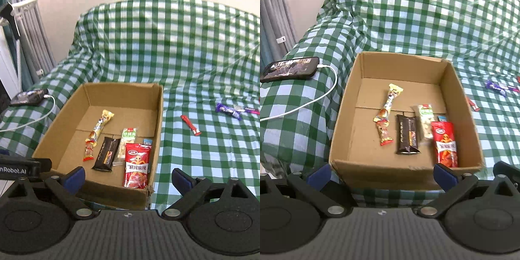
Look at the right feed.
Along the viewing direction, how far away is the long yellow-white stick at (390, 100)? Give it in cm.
40.3 cm
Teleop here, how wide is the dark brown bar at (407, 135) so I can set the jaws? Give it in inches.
1.9 in
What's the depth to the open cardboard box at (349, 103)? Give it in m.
0.365 m
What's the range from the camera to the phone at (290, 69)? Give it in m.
0.313 m
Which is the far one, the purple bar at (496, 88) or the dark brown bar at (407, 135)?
The purple bar
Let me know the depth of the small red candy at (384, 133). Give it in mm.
375 mm
